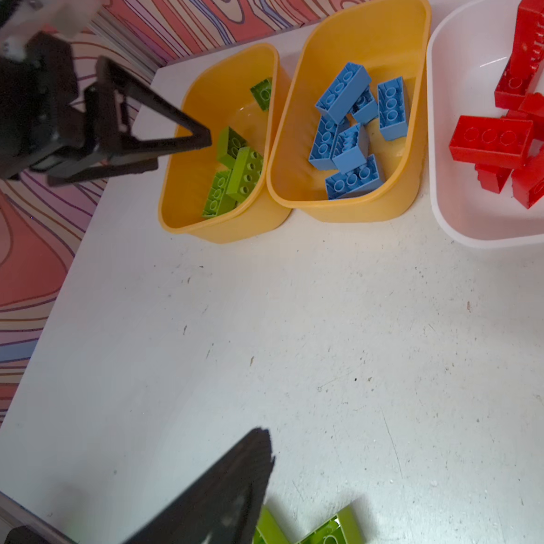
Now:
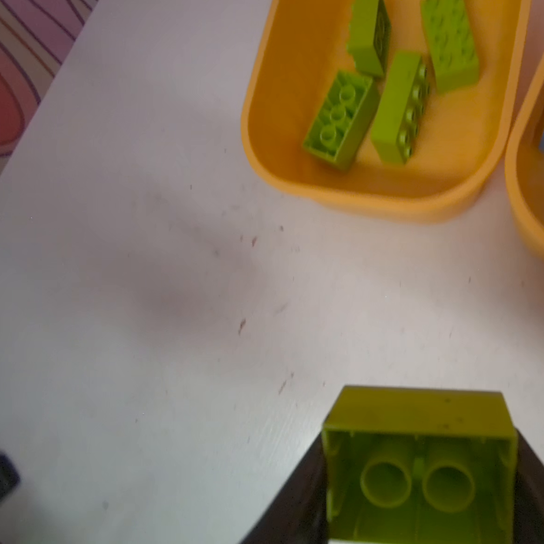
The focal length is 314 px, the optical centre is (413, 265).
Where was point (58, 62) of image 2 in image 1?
[83, 231]
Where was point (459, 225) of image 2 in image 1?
[289, 225]
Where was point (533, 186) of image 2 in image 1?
[319, 188]
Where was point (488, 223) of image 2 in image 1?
[303, 217]
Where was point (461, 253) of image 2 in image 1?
[291, 239]
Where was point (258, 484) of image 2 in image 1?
[198, 416]
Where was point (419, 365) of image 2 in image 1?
[277, 308]
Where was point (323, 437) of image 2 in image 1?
on the gripper
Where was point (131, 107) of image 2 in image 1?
[122, 237]
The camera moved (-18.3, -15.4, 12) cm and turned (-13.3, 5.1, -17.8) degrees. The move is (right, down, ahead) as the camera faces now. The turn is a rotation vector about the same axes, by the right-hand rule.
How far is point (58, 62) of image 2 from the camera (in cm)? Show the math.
Match in image 1: (83, 231)
Lens distortion: small, but non-square pixels can throw off triangulation
Depth by eye ≈ 37.2 cm
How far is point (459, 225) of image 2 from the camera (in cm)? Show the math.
Match in image 1: (289, 225)
Lens distortion: small
With the camera's turn undone = (289, 225) rotated by (13.3, -5.1, 17.8) degrees = (278, 99)
Shift in x = 278 - 459 = -181 px
Pixels from centre = 278 - 413 = -135 px
Depth = (focal length · move right - pixels from centre · move ahead) / shift = (314 · (-18.3) - (-135) · 12) / (-181) = (-5746.2 - (-1620)) / (-181) = -4126.2 / (-181) = 22.8 cm
